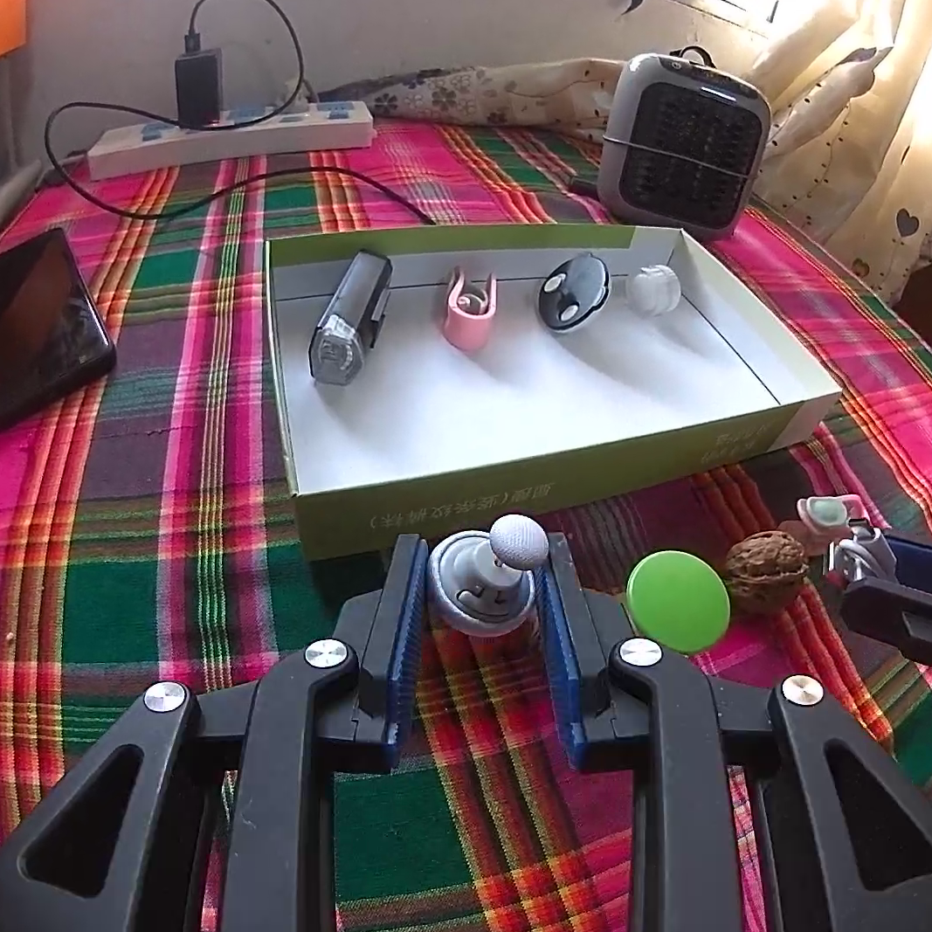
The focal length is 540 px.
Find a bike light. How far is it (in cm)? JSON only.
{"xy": [348, 319], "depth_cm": 20.4}
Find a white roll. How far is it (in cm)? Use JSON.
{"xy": [652, 288], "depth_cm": 27.2}
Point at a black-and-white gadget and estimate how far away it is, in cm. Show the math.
Position in the image: (569, 293)
Edge pixels: (539, 317), (608, 267)
Apparent size = √((608 - 539)² + (317 - 267)²) = 85 px
Actual size ≈ 4.2 cm
Distance = focal length × actual size / apparent size = 540 × 4.2 / 85 = 26.7 cm
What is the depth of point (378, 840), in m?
0.107
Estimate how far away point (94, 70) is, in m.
0.358
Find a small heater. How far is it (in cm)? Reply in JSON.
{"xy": [683, 148], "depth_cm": 32.9}
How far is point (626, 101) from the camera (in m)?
0.318
